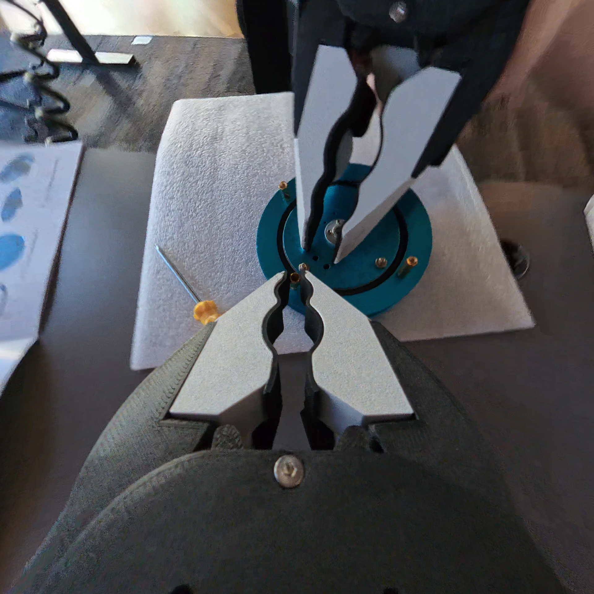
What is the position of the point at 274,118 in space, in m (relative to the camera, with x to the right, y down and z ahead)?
(-0.024, -0.188, 0.262)

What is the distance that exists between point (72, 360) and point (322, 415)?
0.698 ft

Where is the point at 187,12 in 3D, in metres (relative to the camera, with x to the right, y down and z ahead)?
(-0.707, -1.827, 1.602)

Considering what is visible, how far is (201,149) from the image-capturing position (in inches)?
9.70

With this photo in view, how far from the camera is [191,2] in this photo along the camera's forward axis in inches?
64.59

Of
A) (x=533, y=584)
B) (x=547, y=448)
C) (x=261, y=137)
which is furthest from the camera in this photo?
(x=261, y=137)

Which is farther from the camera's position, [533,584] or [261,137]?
[261,137]

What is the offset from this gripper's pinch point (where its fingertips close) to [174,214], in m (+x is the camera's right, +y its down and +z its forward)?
(-0.108, -0.058, 0.068)

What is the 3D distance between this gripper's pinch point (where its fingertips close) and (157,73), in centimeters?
195.2

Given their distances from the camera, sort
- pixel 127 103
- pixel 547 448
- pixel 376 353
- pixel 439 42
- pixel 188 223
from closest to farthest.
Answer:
pixel 376 353 → pixel 439 42 → pixel 547 448 → pixel 188 223 → pixel 127 103

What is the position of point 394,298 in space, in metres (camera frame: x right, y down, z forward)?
(0.061, 0.001, 0.156)

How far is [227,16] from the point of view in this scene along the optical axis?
5.113 ft

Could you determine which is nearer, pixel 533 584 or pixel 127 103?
pixel 533 584

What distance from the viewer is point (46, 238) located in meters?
0.227

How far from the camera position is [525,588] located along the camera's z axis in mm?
38

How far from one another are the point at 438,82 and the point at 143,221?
23.4 cm

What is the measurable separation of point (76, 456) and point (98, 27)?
260.1 cm

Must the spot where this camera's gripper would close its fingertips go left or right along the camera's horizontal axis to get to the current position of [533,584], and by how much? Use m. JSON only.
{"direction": "right", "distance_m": 0.038}

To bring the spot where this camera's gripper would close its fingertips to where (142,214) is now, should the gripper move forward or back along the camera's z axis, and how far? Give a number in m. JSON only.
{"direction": "forward", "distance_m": 0.076}

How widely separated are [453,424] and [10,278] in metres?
0.326

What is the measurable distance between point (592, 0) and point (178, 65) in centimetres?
193.2

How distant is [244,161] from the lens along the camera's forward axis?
9.30 inches

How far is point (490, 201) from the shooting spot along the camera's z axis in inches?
8.03

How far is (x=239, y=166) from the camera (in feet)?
0.766

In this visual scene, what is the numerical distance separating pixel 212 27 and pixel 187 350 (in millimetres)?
2259

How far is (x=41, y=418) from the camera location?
0.177m

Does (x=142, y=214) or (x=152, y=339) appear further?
(x=142, y=214)
